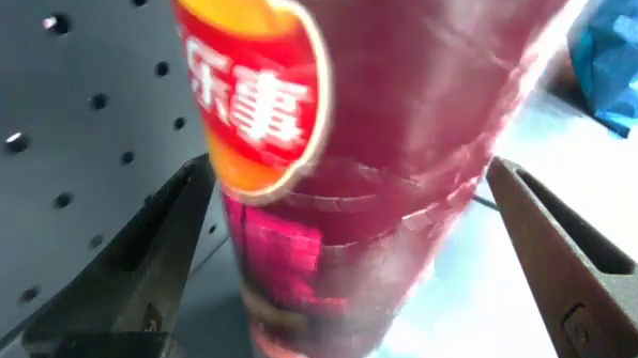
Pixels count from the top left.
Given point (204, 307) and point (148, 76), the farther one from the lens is point (204, 307).
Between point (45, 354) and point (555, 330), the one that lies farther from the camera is point (555, 330).
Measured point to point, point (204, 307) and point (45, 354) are 11.5 centimeters apart.
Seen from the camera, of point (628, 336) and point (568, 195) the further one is point (568, 195).
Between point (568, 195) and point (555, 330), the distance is 22.3 centimeters.
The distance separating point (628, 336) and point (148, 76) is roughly 14.2 centimeters.
